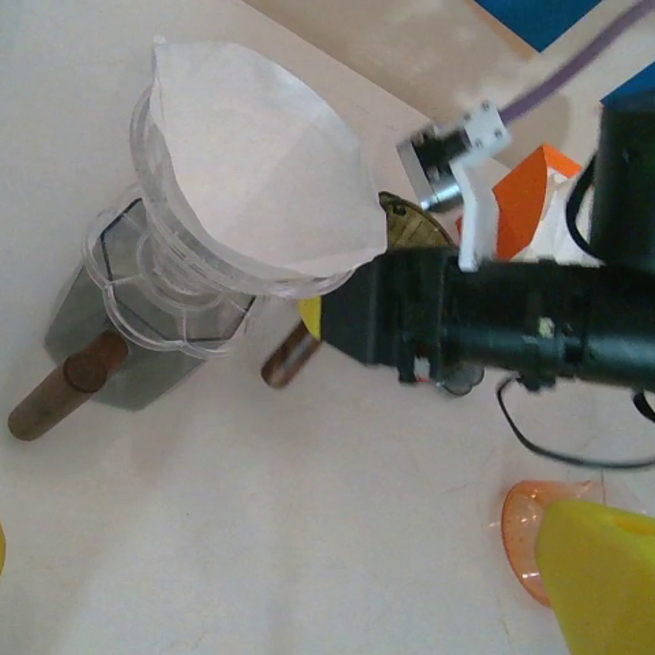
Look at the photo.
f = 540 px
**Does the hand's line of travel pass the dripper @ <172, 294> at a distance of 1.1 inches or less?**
No.

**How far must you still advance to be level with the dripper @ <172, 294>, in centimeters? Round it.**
17 centimeters.

